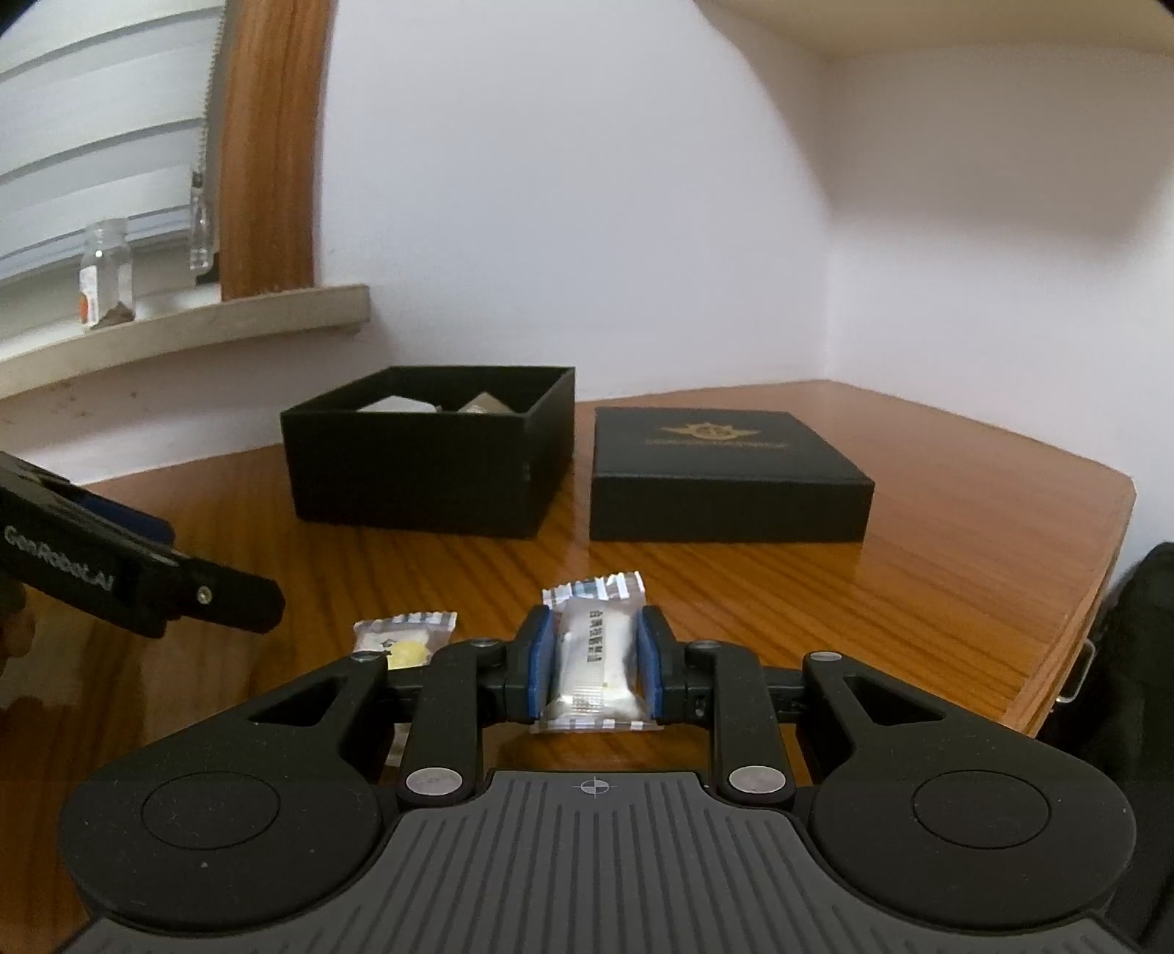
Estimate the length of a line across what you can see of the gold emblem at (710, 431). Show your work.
True span ≈ 4.4 cm
Edges: (669, 427), (749, 436)
Span in the image = √((749 - 669)² + (436 - 427)²) = 81 px
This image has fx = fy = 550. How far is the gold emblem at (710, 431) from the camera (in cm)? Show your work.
Depth = focal length × true span / span in the image = 550 × 4.4 / 81 = 29.9 cm
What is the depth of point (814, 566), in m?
0.22
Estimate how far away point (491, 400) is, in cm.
29.2
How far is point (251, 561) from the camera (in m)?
0.21
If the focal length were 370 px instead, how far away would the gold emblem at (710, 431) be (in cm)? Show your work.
Depth = focal length × true span / span in the image = 370 × 4.4 / 81 = 20.1 cm
